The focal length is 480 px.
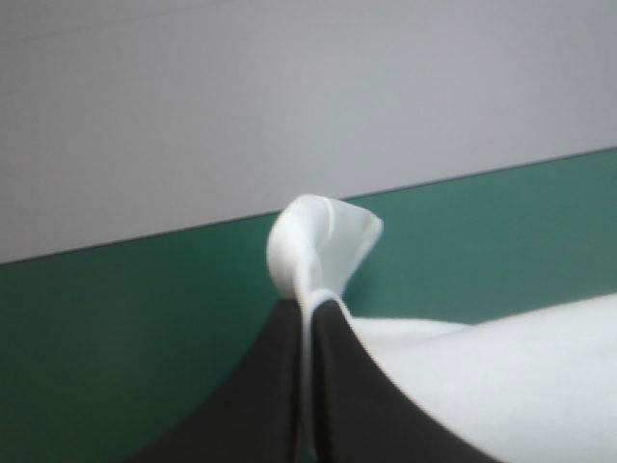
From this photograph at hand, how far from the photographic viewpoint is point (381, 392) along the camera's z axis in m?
0.077

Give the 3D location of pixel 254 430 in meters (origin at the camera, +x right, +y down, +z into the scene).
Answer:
(-0.007, 0.030, 0.065)

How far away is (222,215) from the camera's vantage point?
40.5 centimetres

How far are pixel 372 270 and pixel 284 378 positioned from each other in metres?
0.293

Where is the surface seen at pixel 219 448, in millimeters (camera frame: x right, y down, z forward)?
(-11, 30, 61)

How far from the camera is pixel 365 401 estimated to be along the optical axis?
0.074 m

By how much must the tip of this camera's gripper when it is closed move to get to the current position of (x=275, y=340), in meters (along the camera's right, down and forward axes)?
(-0.007, -0.005, -0.026)

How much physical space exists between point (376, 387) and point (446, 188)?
1.131ft

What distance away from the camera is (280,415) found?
70mm

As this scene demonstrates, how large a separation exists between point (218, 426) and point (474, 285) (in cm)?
31.9

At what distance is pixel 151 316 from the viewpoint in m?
0.375

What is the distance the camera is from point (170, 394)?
0.341 m

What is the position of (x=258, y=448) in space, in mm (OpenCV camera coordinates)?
(-6, 30, 61)

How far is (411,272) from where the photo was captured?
1.211 feet

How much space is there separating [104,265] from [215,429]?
1.211 feet

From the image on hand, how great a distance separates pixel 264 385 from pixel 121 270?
0.351 metres

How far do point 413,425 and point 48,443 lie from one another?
1.177 ft

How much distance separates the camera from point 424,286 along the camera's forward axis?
0.362 metres

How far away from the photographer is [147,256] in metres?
0.402
